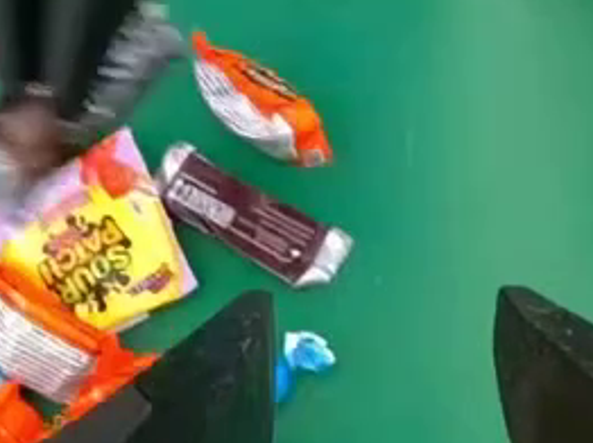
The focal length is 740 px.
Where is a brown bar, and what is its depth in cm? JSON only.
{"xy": [252, 213], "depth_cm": 29.8}
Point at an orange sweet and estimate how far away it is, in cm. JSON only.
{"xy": [259, 93], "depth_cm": 30.8}
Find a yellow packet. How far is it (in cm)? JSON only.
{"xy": [91, 247], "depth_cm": 29.8}
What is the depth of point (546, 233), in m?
0.289
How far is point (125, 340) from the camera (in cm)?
29.3
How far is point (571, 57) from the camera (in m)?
0.319
